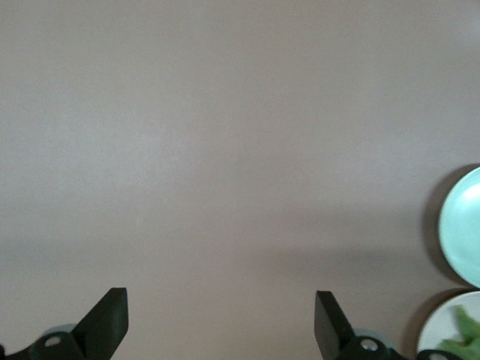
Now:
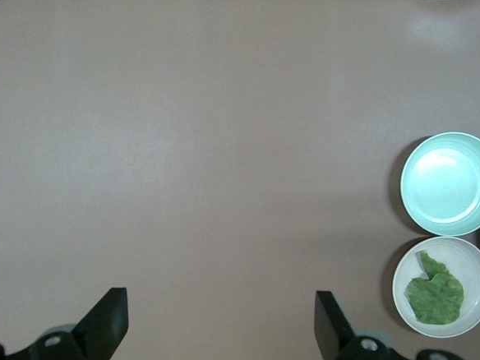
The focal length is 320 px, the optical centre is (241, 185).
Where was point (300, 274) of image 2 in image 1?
[304, 320]
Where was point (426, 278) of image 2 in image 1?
[460, 340]
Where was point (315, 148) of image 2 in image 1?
[337, 164]
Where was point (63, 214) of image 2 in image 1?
[13, 215]
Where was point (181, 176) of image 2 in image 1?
[167, 182]
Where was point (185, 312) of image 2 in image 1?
[154, 355]
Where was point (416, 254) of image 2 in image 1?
[451, 308]
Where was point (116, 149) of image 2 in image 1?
[89, 140]
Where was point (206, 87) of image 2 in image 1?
[210, 75]
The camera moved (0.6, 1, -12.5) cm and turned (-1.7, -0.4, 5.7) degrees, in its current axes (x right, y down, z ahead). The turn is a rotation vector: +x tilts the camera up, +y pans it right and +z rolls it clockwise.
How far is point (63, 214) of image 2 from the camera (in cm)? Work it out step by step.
Same point in image 1: (13, 215)
Lens distortion: small
Corrected for the turn = (13, 215) rotated by (1.7, 0.4, -5.7) degrees = (21, 228)
Parallax in x = 21 - 63 = -42 px
Pixels from centre = 21 - 241 = -220 px
Depth = (focal length × move right - pixels from centre × move ahead) / parallax = (320 × 0.6 - (-220) × (-12.5)) / (-42) = (192 - 2750) / (-42) = -2558 / (-42) = 60.9 cm
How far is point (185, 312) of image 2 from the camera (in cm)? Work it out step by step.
Same point in image 1: (154, 355)
Lens distortion: small
Corrected for the turn = (154, 355) rotated by (1.7, 0.4, -5.7) degrees = (174, 350)
Parallax in y = 350 - 312 = 38 px
Pixels from centre = 350 - 185 = 165 px
Depth = (focal length × move down - pixels from centre × move ahead) / parallax = (320 × 1 - 165 × (-12.5)) / 38 = (320 - (-2062.5)) / 38 = 2382.5 / 38 = 62.7 cm
